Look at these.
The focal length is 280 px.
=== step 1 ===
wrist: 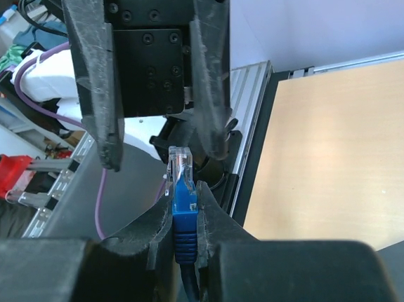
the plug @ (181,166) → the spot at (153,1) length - 8.7cm
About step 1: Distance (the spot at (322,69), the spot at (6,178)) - 108.2cm
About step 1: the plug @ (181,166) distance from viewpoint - 12.3cm
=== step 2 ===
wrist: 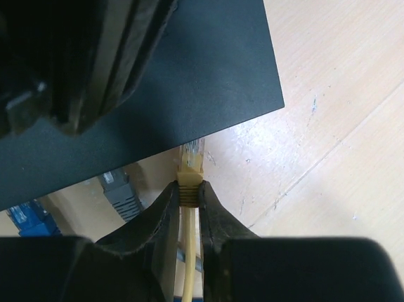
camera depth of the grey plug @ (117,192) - 14.1cm
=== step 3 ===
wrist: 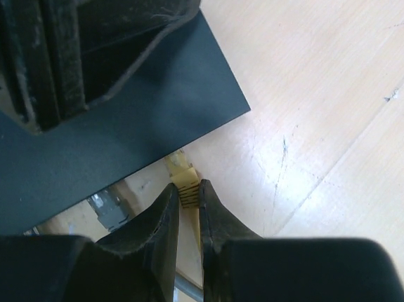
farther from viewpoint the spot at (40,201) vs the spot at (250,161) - the spot at (250,161)
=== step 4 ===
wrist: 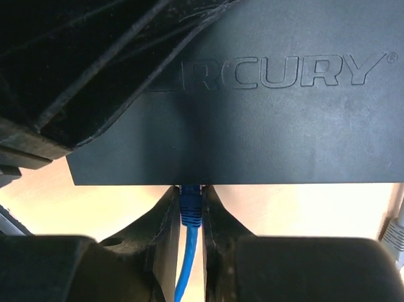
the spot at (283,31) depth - 10.3cm
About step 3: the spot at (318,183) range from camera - 16.1cm
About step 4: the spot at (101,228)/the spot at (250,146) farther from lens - the spot at (101,228)
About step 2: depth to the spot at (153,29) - 7.2cm
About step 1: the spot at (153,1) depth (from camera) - 14.2cm
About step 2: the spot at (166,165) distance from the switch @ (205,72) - 5.8cm
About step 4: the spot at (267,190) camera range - 15.9cm
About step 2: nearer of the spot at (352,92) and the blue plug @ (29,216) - the blue plug @ (29,216)
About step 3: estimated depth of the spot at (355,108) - 15.9cm
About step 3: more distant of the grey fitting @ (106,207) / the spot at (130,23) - the grey fitting @ (106,207)
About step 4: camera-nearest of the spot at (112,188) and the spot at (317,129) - the spot at (317,129)
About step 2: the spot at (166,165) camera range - 15.3cm
